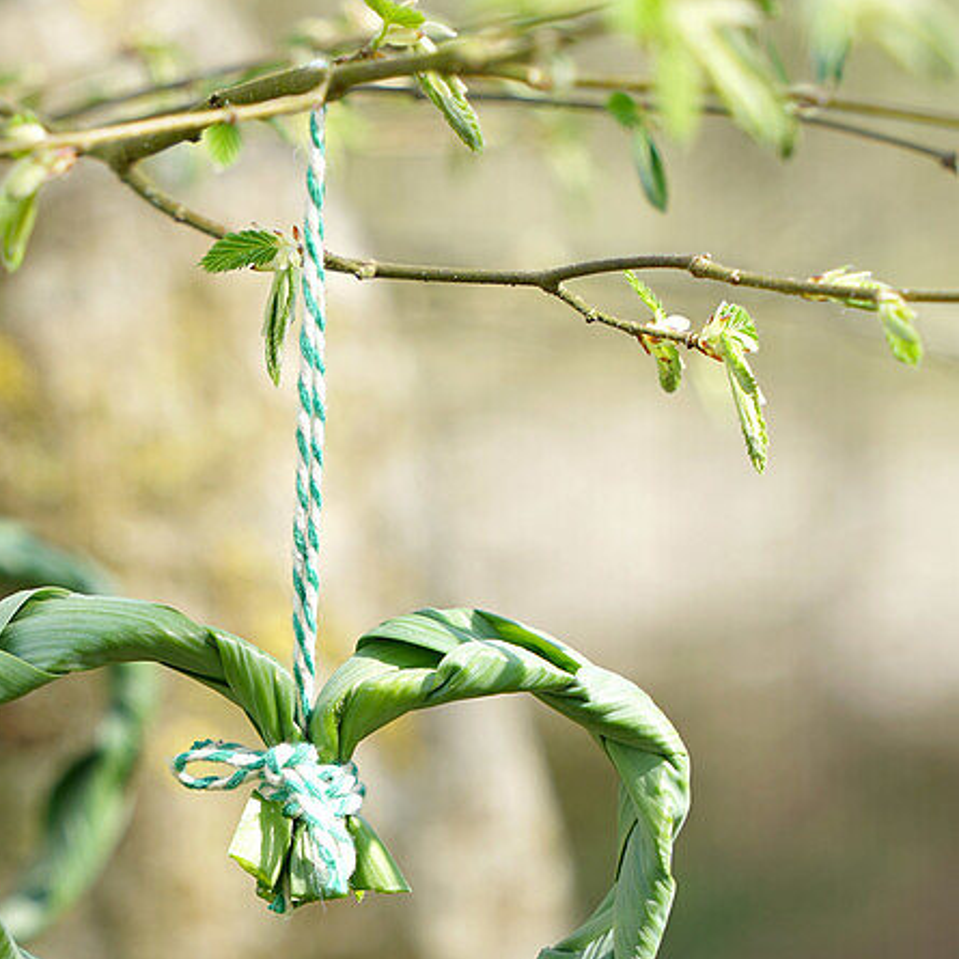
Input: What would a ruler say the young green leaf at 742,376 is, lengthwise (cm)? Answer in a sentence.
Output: The estimated length of the young green leaf at 742,376 is 2.7 cm.
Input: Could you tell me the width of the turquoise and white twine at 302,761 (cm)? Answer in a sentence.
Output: From the image, the width of the turquoise and white twine at 302,761 is estimated at 0.3 cm.
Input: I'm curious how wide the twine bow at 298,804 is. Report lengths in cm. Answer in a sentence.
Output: The width across the twine bow at 298,804 works out to 3.1 cm.
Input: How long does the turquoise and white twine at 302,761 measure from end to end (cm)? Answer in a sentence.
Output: The maximum extent of the turquoise and white twine at 302,761 is roughly 13.1 cm.
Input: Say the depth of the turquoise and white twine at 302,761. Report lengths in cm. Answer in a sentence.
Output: The turquoise and white twine at 302,761 is at a depth of 50.3 cm.
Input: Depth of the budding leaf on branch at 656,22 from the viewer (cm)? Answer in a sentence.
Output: Seen from the camera, the budding leaf on branch at 656,22 lies at a depth of 44.3 cm.
